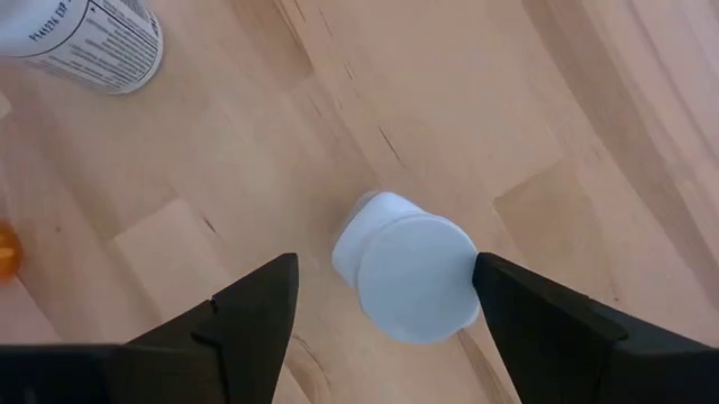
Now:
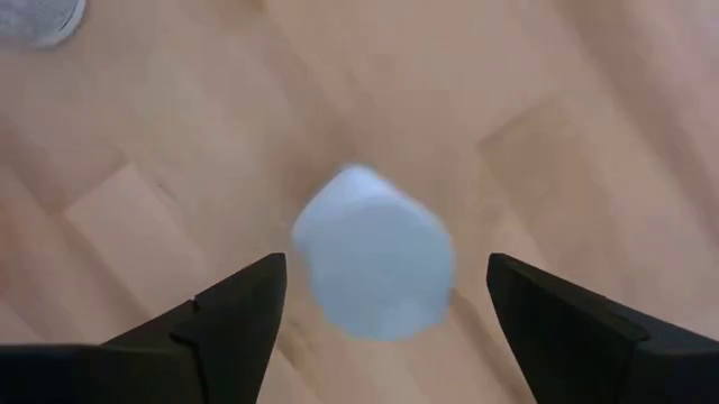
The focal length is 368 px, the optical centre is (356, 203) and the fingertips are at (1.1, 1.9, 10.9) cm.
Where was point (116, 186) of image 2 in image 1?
[164, 217]
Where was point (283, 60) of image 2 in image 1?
[325, 113]
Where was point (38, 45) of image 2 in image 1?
[115, 94]
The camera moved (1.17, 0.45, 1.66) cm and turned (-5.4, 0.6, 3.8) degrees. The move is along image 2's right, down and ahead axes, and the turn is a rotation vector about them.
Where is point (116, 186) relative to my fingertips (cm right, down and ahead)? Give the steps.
Match in image 1: (164, 217)
Lens distortion: small
With the camera's turn undone = (164, 217) rotated by (5.4, -0.6, -3.8) degrees = (159, 195)
Parallax in x = 159 − 116 = 43 px
Pixels from centre = 159 − 356 = -197 px
Depth = (focal length × move right − pixels from centre × move ahead) / parallax = (368 × 1.17 − (-197) × 1.66) / 43 = (430.56 − (-327.02)) / 43 = 757.58 / 43 = 17.6 cm
Right of the camera = (x − centre x) × depth / focal length = (116 − 356) × 17.6 / 368 = -11.5 cm
Down from the camera = (y − centre y) × depth / focal length = (186 − 203) × 17.6 / 368 = -0.8 cm
From the fingertips = (right, down, depth) − fingertips = (-11.5, -0.8, 17.6) − (1.1, 1.9, 10.9) = (-12.6, -2.7, 6.7) cm
If I closed now, would that point be between the fingertips? no
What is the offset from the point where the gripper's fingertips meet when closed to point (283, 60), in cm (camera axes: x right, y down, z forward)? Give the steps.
Match in image 1: (325, 113)
Lens distortion: small
With the camera's turn undone = (325, 113) rotated by (5.4, -0.6, -3.8) degrees = (313, 78)
Parallax in x = 313 − 283 = 30 px
Pixels from centre = 313 − 356 = -43 px
Depth = (focal length × move right − pixels from centre × move ahead) / parallax = (368 × 1.17 − (-43) × 1.66) / 30 = (430.56 − (-71.38)) / 30 = 501.94 / 30 = 16.7 cm
Right of the camera = (x − centre x) × depth / focal length = (283 − 356) × 16.7 / 368 = -3.3 cm
Down from the camera = (y − centre y) × depth / focal length = (60 − 203) × 16.7 / 368 = -6.5 cm
From the fingertips = (right, down, depth) − fingertips = (-3.3, -6.5, 16.7) − (1.1, 1.9, 10.9) = (-4.4, -8.4, 5.8) cm
If I closed now, would that point be between the fingertips? no
